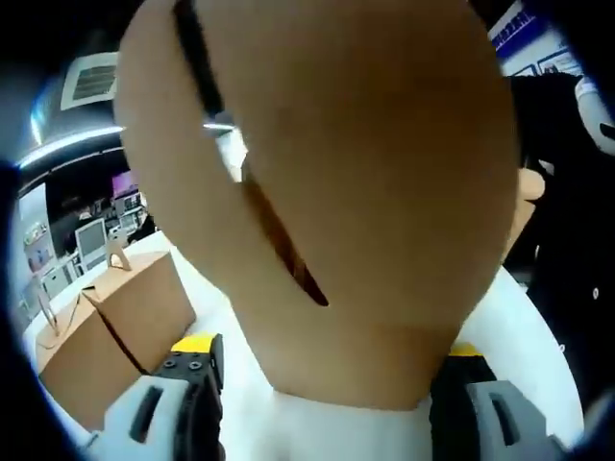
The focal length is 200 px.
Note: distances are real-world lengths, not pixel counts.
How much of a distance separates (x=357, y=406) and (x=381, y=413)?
0.02 meters

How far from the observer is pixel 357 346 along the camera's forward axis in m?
0.07

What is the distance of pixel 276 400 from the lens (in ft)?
0.35

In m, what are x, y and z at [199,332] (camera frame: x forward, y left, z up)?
(0.169, 0.129, -0.090)

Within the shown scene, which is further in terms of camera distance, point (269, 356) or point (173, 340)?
point (173, 340)

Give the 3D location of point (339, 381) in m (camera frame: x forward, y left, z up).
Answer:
(0.087, -0.008, -0.069)

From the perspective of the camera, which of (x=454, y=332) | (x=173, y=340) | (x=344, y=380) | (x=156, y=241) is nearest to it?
(x=454, y=332)

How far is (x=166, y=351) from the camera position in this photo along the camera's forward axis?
0.442 feet

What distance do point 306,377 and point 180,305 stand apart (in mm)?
159

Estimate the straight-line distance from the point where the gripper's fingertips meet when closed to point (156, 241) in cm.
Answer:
74.3

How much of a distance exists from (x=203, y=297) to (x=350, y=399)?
223 mm

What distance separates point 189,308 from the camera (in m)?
0.18

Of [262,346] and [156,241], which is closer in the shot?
[262,346]

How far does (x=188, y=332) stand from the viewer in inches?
6.57

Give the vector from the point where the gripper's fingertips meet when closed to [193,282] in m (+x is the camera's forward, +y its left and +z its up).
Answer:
(0.143, 0.200, -0.007)

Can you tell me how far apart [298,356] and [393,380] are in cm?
4.7

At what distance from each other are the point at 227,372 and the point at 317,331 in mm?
115

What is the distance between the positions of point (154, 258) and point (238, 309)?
14.0cm

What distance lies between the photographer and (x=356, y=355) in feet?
0.24

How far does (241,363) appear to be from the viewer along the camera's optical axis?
137mm

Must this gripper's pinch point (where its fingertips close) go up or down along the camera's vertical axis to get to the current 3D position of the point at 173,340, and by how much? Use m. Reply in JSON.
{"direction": "down", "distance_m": 0.046}

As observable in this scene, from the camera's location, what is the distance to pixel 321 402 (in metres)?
0.10

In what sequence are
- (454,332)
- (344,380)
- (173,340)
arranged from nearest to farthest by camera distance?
1. (454,332)
2. (344,380)
3. (173,340)

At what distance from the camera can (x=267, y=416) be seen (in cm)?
9.4

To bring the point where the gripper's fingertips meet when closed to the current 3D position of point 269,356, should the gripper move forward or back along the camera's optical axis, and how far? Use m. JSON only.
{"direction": "back", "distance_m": 0.030}

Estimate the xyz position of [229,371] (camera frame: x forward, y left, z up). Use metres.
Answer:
(0.128, 0.076, -0.101)
